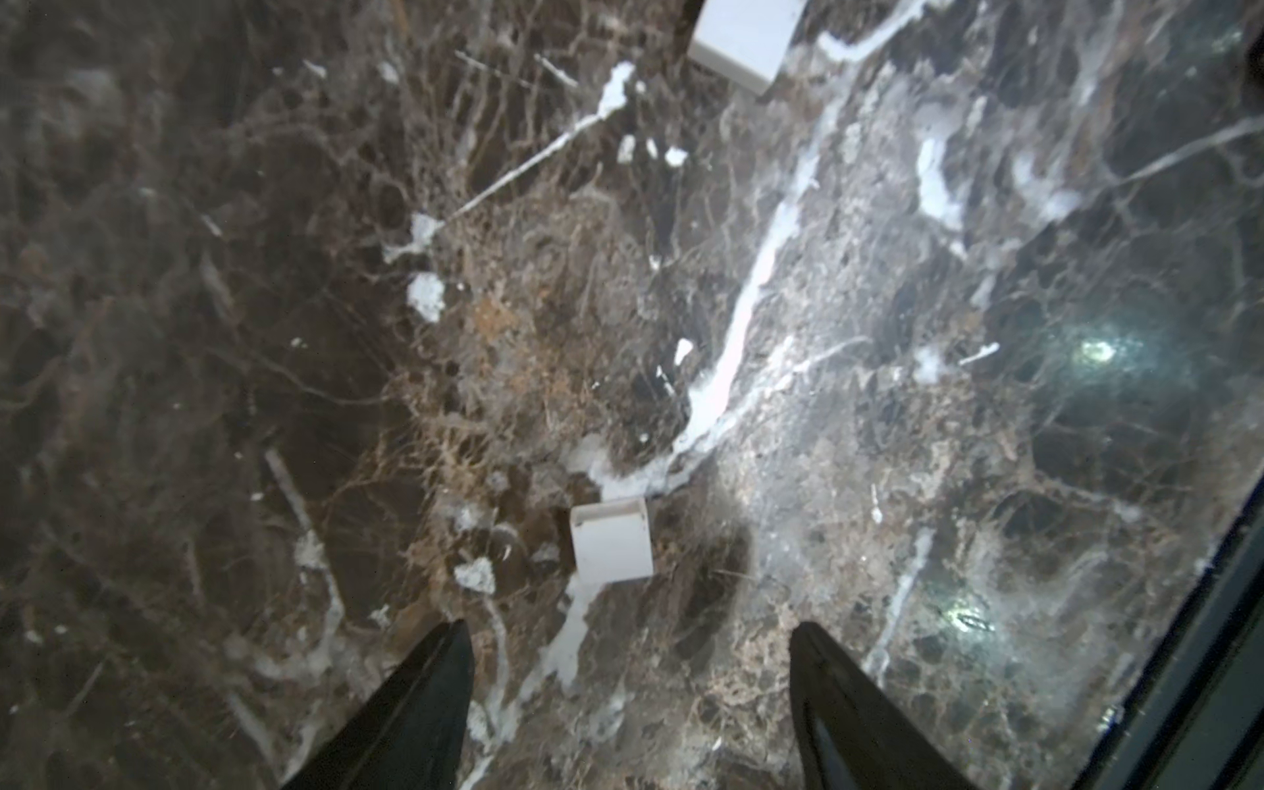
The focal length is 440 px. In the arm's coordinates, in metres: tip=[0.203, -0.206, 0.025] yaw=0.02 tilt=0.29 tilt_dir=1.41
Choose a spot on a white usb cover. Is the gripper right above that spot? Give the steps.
White usb cover: at (612, 525)
Spot straight below the gripper: (622, 593)
Error right in the picture: about -0.003 m
Error up in the picture: about 0.020 m
Picture right, in the arm's axes = (cos(yaw), sin(yaw)) = (cos(0.02), sin(0.02)) = (1.000, 0.020)
Picture up, in the arm's axes = (-sin(yaw), cos(yaw)) = (-0.020, 1.000)
Move = error right * picture right + error up * picture up = -0.003 * (1.000, 0.020) + 0.020 * (-0.020, 1.000) = (-0.003, 0.020) m
Target = tip + move = (0.203, -0.206) + (-0.003, 0.020) = (0.200, -0.186) m
Distance to move = sqrt((-0.003)^2 + 0.020^2) = 0.02022 m
Lined up (within 0.02 m)? 0.02022 >= 0.02, so no
